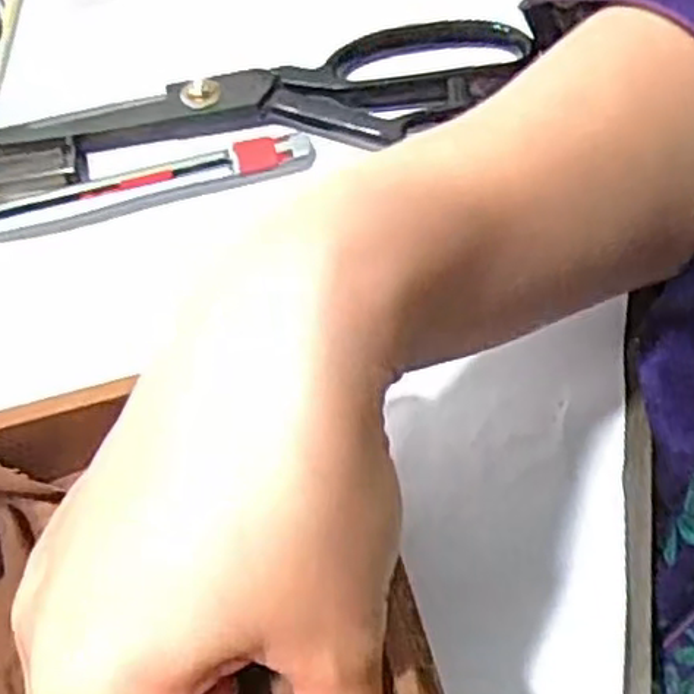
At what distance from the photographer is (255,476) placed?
0.17m

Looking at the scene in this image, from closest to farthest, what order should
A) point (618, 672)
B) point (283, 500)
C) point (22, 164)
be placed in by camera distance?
1. point (283, 500)
2. point (618, 672)
3. point (22, 164)

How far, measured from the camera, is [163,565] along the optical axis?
6.72 inches

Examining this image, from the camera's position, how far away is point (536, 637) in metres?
0.29

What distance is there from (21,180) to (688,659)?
11.67 inches

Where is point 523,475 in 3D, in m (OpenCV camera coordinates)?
(0.059, 0.043, 0.314)

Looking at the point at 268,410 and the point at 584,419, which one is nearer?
the point at 268,410

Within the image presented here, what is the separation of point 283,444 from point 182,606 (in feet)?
0.12

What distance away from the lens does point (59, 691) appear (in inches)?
6.87

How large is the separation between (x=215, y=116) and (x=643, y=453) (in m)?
0.21

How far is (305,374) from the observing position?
0.17m

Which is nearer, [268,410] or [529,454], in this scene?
[268,410]

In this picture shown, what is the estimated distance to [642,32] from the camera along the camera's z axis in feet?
0.84

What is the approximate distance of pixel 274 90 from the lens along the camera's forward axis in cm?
37.9

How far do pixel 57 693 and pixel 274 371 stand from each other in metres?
0.07

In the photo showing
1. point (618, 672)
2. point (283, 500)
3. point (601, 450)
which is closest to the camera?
point (283, 500)

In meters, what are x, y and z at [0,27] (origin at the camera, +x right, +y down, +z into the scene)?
(-0.150, -0.139, 0.407)

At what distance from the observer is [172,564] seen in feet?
0.56

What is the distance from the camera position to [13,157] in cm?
36.7

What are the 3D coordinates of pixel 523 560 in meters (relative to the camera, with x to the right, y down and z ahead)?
(0.057, 0.069, 0.302)

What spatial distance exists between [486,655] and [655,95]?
0.559 ft

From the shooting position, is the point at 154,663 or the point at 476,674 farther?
the point at 476,674

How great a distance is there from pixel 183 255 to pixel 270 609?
231mm
